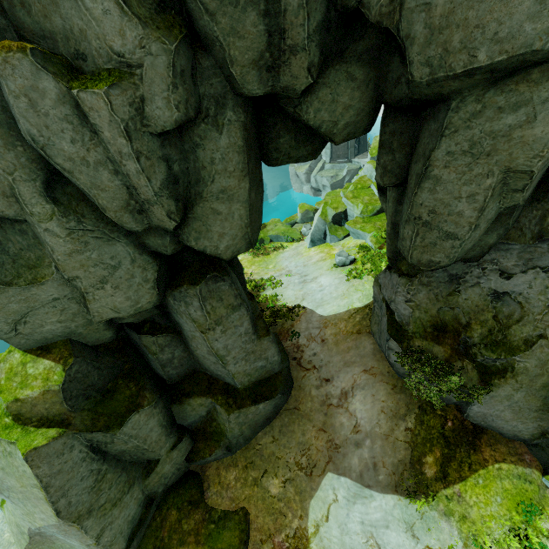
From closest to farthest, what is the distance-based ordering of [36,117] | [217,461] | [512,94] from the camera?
[512,94], [36,117], [217,461]

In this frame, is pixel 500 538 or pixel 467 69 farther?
pixel 500 538

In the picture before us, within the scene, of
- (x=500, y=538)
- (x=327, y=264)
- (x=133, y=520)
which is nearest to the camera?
(x=500, y=538)

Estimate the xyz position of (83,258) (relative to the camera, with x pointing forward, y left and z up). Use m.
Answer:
(6.21, 4.28, 0.35)

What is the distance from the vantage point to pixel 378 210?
63.9 feet

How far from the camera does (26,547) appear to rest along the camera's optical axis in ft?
29.2

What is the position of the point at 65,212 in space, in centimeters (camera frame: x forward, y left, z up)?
(562, 423, 125)

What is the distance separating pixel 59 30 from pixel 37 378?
792cm

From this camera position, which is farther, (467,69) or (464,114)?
(464,114)

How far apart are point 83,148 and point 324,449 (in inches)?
457

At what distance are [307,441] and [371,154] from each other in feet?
78.4

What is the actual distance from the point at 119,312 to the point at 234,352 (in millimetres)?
4079

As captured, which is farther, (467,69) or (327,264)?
(327,264)

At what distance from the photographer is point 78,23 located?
396cm

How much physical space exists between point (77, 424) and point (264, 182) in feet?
231

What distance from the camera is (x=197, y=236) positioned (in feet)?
23.0

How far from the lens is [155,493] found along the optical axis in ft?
32.4

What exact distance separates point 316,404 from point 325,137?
997cm

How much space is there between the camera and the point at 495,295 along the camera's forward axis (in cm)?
752

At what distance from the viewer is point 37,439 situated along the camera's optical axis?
694 cm

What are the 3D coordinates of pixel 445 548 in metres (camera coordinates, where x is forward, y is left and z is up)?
(8.12, -4.97, -7.94)

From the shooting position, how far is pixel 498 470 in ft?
26.2

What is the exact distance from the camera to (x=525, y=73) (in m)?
3.88
